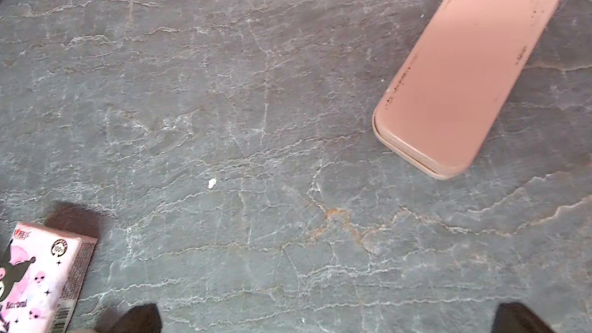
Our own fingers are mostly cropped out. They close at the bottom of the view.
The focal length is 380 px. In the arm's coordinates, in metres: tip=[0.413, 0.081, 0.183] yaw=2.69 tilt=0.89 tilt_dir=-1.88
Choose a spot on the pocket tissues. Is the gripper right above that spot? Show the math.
Pocket tissues: pixel (19, 296)
Where the gripper would land: (364, 304)
Offset right in the image ≈ -0.225 m
Offset up in the image ≈ 0.001 m
Image right, in the arm's axes = (cos(yaw), sin(yaw)) = (cos(2.69), sin(2.69)) = (-0.900, 0.436)
Image up, in the arm's axes = (-sin(yaw), cos(yaw)) = (-0.436, -0.900)
Move = offset right × image right + offset up × image up = -0.225 × (-0.900, 0.436) + 0.001 × (-0.436, -0.900) = (0.202, -0.099) m
Target = tip + move = (0.413, 0.081) + (0.202, -0.099) = (0.615, -0.018) m
Length of the move = √(0.202² + (-0.099)²) = 0.225 m
Lined up (within 0.02 m)? 0.225 ≥ 0.02, so no
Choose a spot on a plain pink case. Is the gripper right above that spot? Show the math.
Plain pink case: pixel (470, 59)
Where the gripper would land: (364, 304)
Offset right in the image ≈ 0.079 m
Offset up in the image ≈ 0.143 m
Image right, in the arm's axes = (cos(yaw), sin(yaw)) = (cos(2.69), sin(2.69)) = (-0.900, 0.436)
Image up, in the arm's axes = (-sin(yaw), cos(yaw)) = (-0.436, -0.900)
Move = offset right × image right + offset up × image up = 0.079 × (-0.900, 0.436) + 0.143 × (-0.436, -0.900) = (-0.133, -0.094) m
Target = tip + move = (0.413, 0.081) + (-0.133, -0.094) = (0.280, -0.013) m
Length of the move = √((-0.133)² + (-0.094)²) = 0.163 m
Lined up (within 0.02 m)? 0.163 ≥ 0.02, so no
